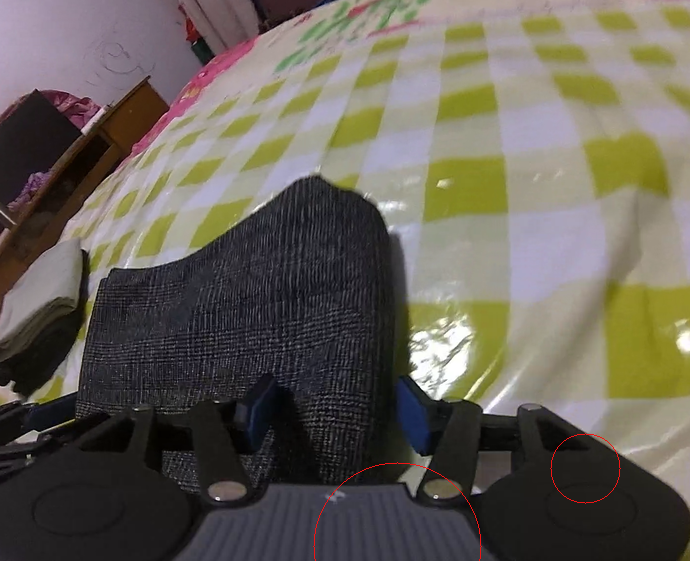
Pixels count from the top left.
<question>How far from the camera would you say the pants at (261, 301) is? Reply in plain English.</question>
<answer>The camera is 0.165 metres from the pants at (261, 301).</answer>
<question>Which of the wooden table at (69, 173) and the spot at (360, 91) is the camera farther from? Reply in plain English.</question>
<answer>Probably the wooden table at (69, 173).</answer>
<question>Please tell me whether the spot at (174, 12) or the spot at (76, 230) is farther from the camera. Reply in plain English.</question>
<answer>It's the spot at (174, 12).</answer>
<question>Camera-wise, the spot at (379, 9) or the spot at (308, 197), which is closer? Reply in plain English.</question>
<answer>I'd say the spot at (308, 197).</answer>
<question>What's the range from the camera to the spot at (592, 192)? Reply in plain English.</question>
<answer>0.168 metres or so.</answer>
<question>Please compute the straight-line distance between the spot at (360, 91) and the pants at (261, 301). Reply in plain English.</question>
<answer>Roughly 0.312 metres.</answer>
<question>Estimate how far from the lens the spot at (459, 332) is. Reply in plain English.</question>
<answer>About 0.161 metres from the camera.</answer>
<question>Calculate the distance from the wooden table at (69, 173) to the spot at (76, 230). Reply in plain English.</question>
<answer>Somewhere around 0.767 metres.</answer>
